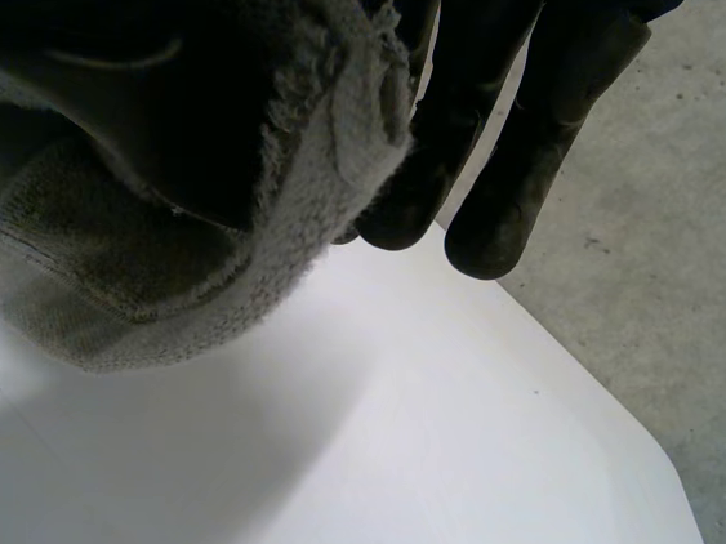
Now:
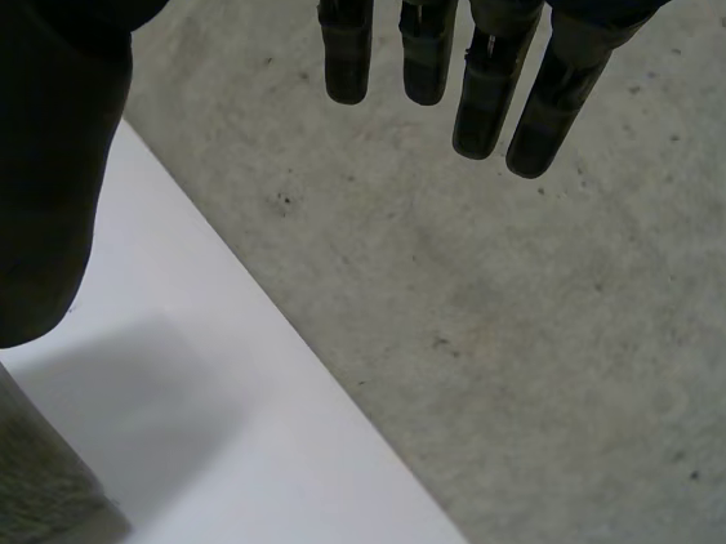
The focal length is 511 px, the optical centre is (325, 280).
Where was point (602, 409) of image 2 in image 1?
out of view
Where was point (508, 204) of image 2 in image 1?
[648, 113]
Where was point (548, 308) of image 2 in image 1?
[693, 200]
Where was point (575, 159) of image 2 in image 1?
[713, 61]
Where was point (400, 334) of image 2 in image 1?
[554, 239]
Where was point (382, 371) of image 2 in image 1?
[540, 273]
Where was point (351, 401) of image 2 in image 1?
[515, 300]
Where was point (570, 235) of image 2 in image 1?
[711, 131]
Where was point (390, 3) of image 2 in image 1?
out of view
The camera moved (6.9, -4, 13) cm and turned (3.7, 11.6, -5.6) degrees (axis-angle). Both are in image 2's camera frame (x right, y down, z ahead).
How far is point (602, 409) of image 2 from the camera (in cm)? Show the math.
Match in image 1: out of view, so can't triangulate
Depth: about 46.2 cm
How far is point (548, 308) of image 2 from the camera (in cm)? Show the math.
Match in image 1: (693, 200)
Lens distortion: small
With the camera's turn undone = (693, 200) rotated by (-3.7, -11.6, 5.6) degrees = (556, 268)
Shift in y = 268 - 308 = -40 px
Pixels from centre = 268 - 280 = -12 px
Depth = (focal length * move down - pixels from centre * move ahead) / shift = (511 * (-4) - (-12) * 13) / (-40) = (-2044 - (-156)) / (-40) = -1888 / (-40) = 47.2 cm
